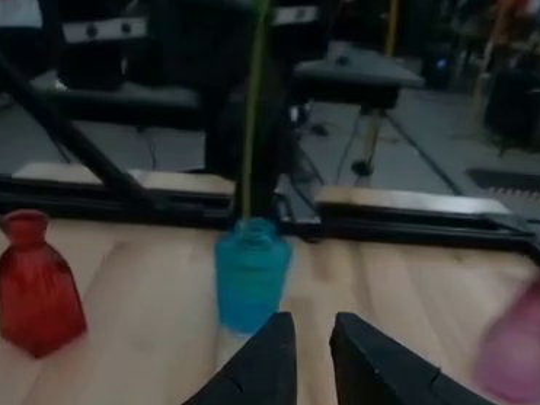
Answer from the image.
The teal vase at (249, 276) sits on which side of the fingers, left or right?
left

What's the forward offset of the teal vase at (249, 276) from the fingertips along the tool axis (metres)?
about 0.269 metres

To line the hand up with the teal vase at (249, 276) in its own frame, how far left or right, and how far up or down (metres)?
0.030 metres to the left / 0.104 metres down

